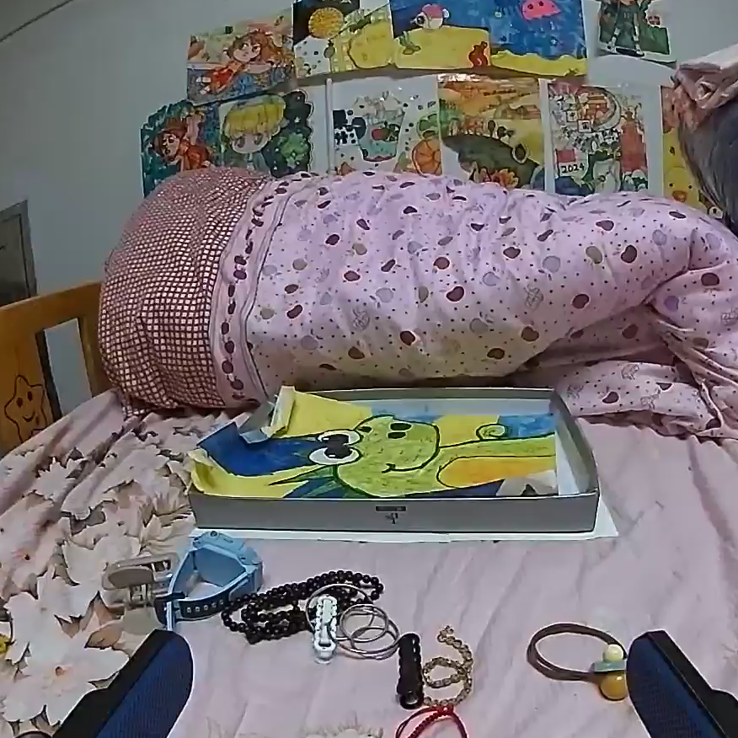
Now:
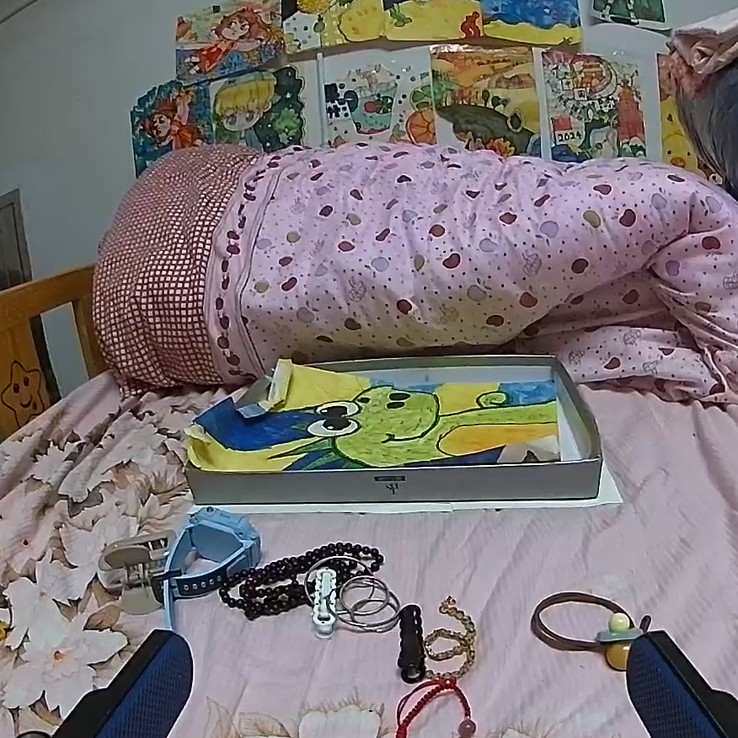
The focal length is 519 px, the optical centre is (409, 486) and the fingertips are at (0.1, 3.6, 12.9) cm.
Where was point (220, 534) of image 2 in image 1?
[222, 558]
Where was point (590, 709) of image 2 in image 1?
[583, 737]
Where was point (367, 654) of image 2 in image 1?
[366, 680]
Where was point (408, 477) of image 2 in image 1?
[408, 507]
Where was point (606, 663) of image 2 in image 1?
[599, 692]
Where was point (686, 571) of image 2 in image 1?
[677, 603]
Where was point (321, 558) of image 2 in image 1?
[322, 585]
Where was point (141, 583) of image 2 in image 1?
[144, 604]
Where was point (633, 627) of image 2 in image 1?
[626, 657]
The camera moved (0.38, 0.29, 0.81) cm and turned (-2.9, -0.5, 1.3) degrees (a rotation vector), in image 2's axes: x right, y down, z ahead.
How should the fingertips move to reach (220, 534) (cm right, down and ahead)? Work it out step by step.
In image 1: (222, 558)
Lens distortion: too large to triangulate
Depth ≈ 33.8 cm
Right of the camera ≈ -12.9 cm
Down from the camera ≈ 3.3 cm
Offset = (right, down, depth) - fingertips = (-12.9, 3.3, 33.8) - (0.1, 3.6, 12.9) = (-13.0, -0.3, 20.9) cm
Between the fingers? no
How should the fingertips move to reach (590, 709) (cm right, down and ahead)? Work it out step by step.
In image 1: (583, 737)
Lens distortion: too large to triangulate
Depth ≈ 22.5 cm
Right of the camera ≈ 8.8 cm
Down from the camera ≈ 10.8 cm
Offset = (right, down, depth) - fingertips = (8.8, 10.8, 22.5) - (0.1, 3.6, 12.9) = (8.7, 7.2, 9.6) cm
Between the fingers? no
